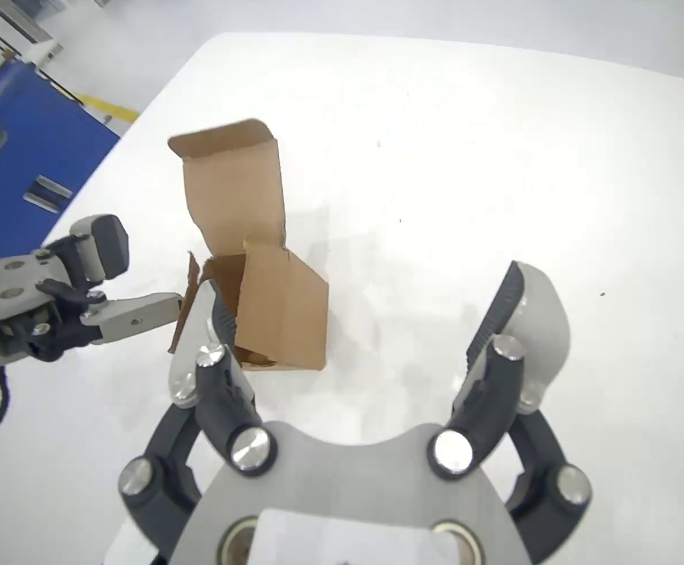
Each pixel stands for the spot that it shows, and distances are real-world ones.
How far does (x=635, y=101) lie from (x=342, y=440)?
0.417 metres

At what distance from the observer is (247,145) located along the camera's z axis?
19.2 centimetres

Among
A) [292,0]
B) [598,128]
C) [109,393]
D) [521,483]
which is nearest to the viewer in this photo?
[521,483]

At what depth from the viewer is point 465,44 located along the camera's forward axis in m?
0.311

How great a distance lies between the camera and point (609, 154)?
0.223 metres

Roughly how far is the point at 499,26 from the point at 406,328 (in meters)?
1.837

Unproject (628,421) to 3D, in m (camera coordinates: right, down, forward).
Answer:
(0.194, 0.095, 0.171)

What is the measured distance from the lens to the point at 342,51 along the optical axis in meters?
0.379

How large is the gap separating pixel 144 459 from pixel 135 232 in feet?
1.412

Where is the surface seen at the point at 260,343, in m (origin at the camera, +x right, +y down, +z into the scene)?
(-0.046, 0.036, 0.166)

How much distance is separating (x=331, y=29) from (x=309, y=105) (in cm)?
189.1

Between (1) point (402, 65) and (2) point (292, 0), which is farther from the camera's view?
(2) point (292, 0)

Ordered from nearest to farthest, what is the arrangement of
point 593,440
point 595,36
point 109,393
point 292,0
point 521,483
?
point 521,483, point 593,440, point 109,393, point 595,36, point 292,0

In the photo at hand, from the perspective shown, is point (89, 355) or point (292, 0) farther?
point (292, 0)

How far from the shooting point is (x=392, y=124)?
30.9 cm

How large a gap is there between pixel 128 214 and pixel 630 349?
0.608m

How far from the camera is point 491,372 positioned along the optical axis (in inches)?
2.65

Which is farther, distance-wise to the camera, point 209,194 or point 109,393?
point 109,393

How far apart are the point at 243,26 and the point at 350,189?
2729 millimetres

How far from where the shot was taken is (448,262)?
0.793 feet

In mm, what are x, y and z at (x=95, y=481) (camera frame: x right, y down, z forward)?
(-265, 214, 283)

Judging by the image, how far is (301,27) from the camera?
173.9cm

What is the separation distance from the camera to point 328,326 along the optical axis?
0.850 feet
